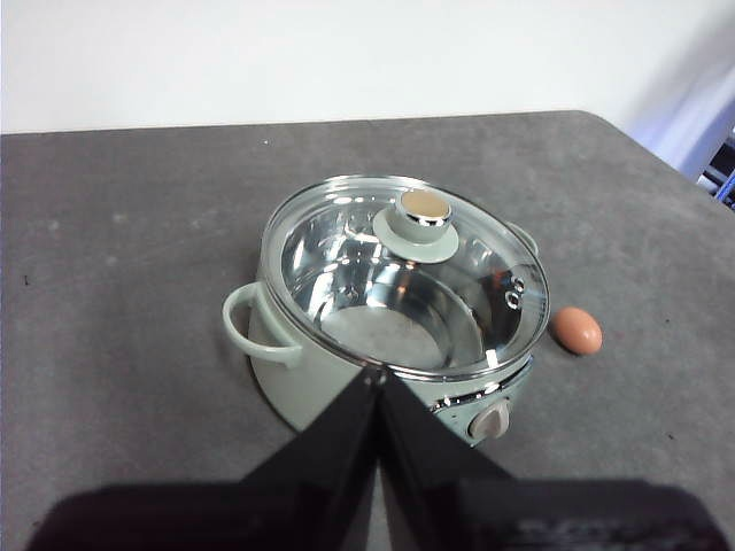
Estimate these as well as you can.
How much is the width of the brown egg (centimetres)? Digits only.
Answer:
5.8
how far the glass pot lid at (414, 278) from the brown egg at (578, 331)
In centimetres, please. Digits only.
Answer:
19.3
